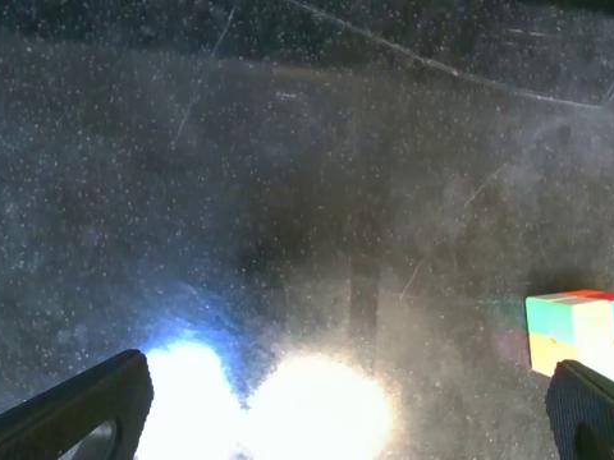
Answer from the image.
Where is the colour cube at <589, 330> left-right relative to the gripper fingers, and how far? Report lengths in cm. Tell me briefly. Estimate: 13.9 cm to the right.
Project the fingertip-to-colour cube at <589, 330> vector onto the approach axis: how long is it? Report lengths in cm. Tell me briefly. 11.9 cm along the approach axis.
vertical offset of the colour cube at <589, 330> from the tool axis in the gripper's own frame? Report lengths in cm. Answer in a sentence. You'd move 9.3 cm down.
